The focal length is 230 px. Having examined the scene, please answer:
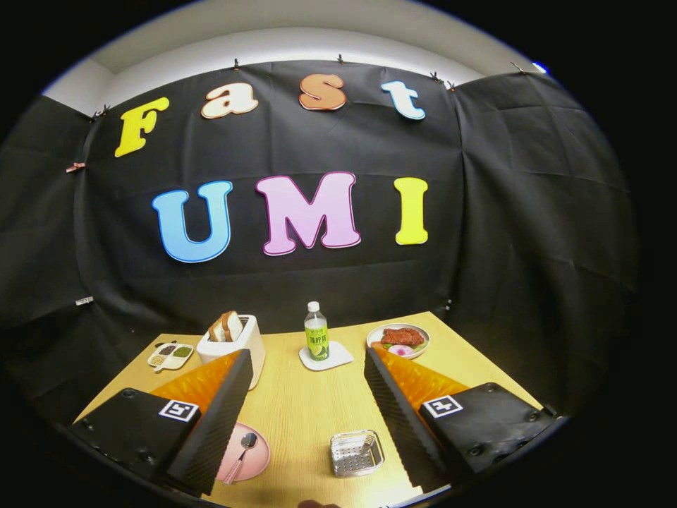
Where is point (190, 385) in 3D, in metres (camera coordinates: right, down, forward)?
(-0.070, 0.075, 0.078)

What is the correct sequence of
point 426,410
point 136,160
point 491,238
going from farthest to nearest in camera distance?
point 491,238
point 136,160
point 426,410

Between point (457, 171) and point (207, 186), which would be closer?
point (207, 186)

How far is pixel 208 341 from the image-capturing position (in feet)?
1.485

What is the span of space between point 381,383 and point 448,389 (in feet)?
0.125

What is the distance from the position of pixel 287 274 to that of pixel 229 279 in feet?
0.720

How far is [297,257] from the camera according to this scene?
0.817 meters

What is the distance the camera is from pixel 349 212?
0.830 meters

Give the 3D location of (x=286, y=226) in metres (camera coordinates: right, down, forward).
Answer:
(-0.179, -0.110, 0.788)

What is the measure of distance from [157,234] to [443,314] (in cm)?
136.6

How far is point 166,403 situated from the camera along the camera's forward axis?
0.052 meters

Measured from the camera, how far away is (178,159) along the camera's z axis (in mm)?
657

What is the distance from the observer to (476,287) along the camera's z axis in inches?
37.67

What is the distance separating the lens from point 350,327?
2.746ft

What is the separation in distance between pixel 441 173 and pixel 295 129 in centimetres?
64.9

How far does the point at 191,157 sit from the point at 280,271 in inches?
24.20

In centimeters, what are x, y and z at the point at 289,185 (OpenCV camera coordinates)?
(-16.6, -27.6, 76.6)

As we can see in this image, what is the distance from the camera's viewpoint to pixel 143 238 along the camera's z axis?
67.4cm

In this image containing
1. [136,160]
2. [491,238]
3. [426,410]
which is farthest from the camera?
[491,238]

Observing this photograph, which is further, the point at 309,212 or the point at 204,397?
the point at 309,212

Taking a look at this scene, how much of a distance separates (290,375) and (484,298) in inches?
36.09

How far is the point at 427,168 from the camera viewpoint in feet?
2.924

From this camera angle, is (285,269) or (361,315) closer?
(285,269)
